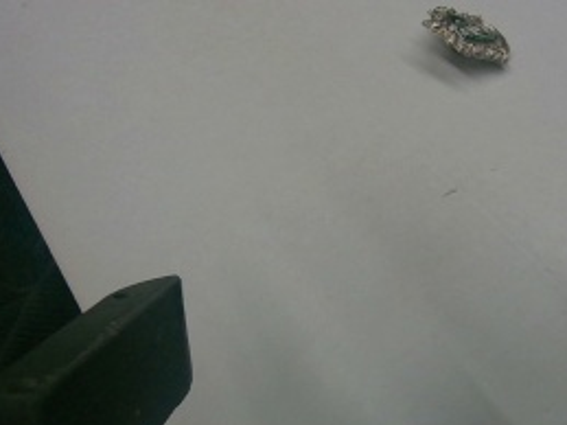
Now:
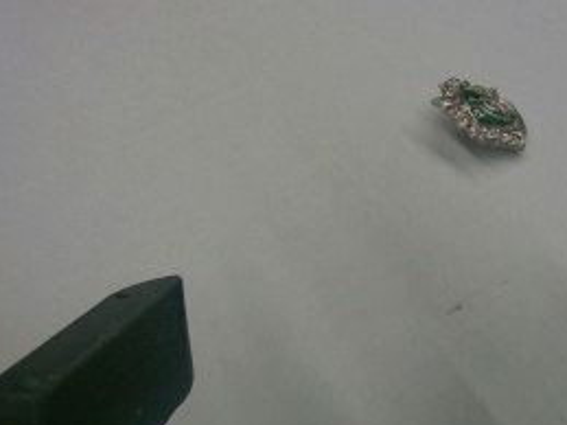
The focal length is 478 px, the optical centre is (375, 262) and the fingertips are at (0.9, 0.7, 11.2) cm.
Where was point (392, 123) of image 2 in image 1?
[388, 49]
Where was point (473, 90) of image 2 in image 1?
[460, 16]
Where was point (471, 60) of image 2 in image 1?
out of view
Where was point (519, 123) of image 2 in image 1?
[502, 42]
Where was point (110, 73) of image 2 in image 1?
[137, 26]
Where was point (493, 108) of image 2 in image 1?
[478, 29]
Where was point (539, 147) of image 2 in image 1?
[521, 63]
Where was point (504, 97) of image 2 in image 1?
[488, 22]
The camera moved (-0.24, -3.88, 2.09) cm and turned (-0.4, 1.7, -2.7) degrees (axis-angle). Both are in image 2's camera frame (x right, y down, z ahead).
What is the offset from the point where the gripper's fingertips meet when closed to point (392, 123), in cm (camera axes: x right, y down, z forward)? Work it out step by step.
Same point in image 1: (388, 49)
Lens distortion: small
With the camera's turn undone = (388, 49) rotated by (0.4, -1.7, 2.7) degrees = (384, 46)
Parallax in y = 46 - 123 = -77 px
Pixels from centre = 46 - 262 = -216 px
Depth = (focal length * move down - pixels from centre * move ahead) / parallax = (478 * (-3.88) - (-216) * 2.09) / (-77) = (-1854.64 - (-451.44)) / (-77) = -1403.2 / (-77) = 18.2 cm
Right of the camera = (x - centre x) * depth / focal length = (392 - 375) * 18.2 / 478 = 0.6 cm
Down from the camera = (y - centre y) * depth / focal length = (123 - 262) * 18.2 / 478 = -5.3 cm
From the fingertips = (right, down, depth) - fingertips = (0.6, -5.3, 18.2) - (0.9, 0.7, 11.2) = (-0.3, -6.0, 7.0) cm
Between the fingers? no
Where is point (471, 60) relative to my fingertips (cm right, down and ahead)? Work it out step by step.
Same point in image 1: out of view, so can't triangulate
Estimated depth: about 20.1 cm
Right of the camera = (x - centre x) * depth / focal length = (471 - 375) * 20.1 / 478 = 4.0 cm
Down from the camera = (y - centre y) * depth / focal length = (60 - 262) * 20.1 / 478 = -8.5 cm
From the fingertips = (right, down, depth) - fingertips = (4.0, -8.5, 20.1) - (0.9, 0.7, 11.2) = (3.1, -9.2, 8.9) cm
Between the fingers? no
